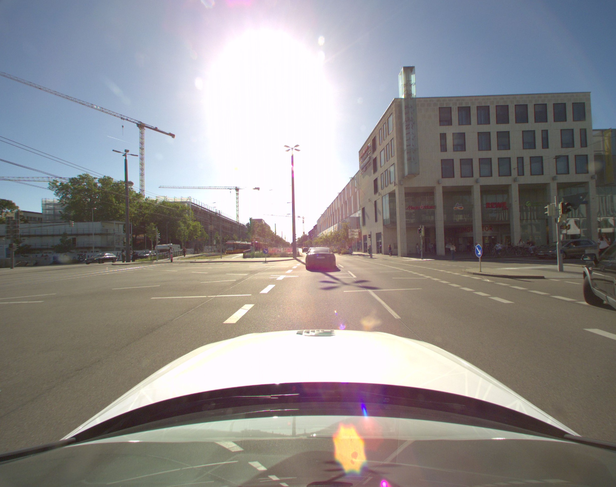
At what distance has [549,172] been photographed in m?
30.7

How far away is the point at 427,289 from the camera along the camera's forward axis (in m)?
7.43

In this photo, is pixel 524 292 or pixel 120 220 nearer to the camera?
pixel 524 292

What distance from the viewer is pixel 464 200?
111 feet

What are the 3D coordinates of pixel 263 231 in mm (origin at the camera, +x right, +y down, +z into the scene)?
(-9623, -2157, 45678)

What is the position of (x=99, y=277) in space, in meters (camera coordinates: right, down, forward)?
(-11.63, 1.92, 12.58)

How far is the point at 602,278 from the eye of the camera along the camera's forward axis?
4.47 m

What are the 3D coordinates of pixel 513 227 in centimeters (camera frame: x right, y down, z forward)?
(2690, -190, 3081)

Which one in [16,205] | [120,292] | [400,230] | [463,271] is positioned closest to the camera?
[120,292]

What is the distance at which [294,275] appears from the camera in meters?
11.6

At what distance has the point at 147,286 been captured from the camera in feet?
30.2

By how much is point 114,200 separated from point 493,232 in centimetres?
8711

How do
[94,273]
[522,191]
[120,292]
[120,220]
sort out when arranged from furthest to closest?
[120,220] → [522,191] → [94,273] → [120,292]

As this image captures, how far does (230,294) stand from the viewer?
7.41 m

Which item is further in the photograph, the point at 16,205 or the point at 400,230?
the point at 16,205

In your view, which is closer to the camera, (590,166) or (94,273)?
(94,273)

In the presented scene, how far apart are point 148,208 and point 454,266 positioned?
3246 inches

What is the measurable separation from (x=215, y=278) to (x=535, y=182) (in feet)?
134

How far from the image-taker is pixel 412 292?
715cm

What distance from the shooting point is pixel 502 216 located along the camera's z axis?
111 ft

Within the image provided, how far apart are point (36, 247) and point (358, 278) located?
72685 mm

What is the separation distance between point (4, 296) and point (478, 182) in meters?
40.8

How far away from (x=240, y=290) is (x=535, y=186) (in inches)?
1714
